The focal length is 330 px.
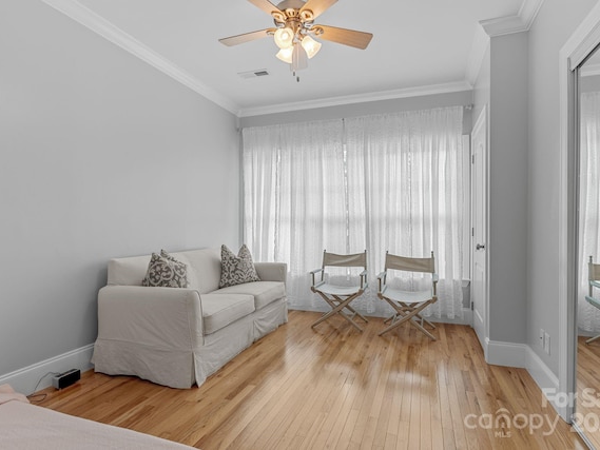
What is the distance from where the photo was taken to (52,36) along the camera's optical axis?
257cm

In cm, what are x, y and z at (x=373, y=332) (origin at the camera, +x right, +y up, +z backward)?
(82, -119, -366)

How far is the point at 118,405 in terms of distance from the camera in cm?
224

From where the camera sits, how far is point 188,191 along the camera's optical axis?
399 cm

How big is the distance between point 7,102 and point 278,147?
2.96m

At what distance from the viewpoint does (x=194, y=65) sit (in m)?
3.64

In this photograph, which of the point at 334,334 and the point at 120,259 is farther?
the point at 334,334

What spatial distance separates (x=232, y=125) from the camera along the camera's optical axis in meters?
4.89

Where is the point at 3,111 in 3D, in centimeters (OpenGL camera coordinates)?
(-195, 75, -228)

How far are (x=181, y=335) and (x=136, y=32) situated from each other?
2656 millimetres

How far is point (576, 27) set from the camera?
1808 mm

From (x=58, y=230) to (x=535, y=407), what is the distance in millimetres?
3571

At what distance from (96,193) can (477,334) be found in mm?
3913

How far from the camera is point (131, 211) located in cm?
322

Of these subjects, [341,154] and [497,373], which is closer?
[497,373]

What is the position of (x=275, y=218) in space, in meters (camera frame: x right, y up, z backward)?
(-0.34, 0.09, -4.75)

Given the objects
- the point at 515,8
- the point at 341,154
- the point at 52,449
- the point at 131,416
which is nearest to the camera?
the point at 52,449

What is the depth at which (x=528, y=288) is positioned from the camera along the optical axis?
2615 millimetres

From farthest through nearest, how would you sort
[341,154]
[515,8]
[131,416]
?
[341,154], [515,8], [131,416]

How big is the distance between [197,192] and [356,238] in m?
2.11

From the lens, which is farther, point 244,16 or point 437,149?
point 437,149

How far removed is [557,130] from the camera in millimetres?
2047

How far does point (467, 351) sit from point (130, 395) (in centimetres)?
286
